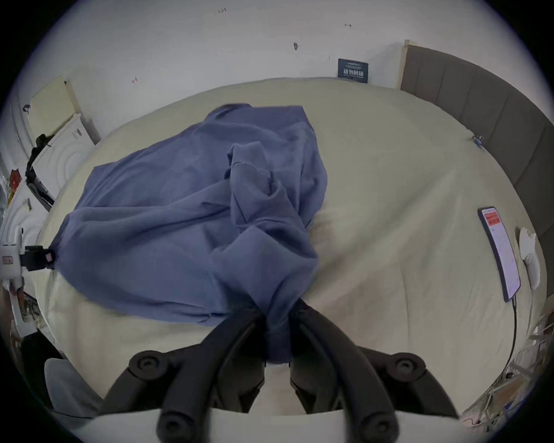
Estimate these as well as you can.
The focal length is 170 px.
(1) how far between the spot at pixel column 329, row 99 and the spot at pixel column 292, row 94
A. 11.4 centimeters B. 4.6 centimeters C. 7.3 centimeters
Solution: A
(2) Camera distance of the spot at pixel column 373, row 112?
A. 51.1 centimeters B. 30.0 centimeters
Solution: B
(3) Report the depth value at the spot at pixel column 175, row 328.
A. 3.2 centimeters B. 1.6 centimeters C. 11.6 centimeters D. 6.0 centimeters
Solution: C
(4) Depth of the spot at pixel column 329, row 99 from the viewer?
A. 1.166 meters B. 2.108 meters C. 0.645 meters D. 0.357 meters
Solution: D
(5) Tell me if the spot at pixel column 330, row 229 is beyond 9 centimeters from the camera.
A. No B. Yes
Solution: B
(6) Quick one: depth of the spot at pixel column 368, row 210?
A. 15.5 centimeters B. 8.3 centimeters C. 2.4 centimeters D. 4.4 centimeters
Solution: A
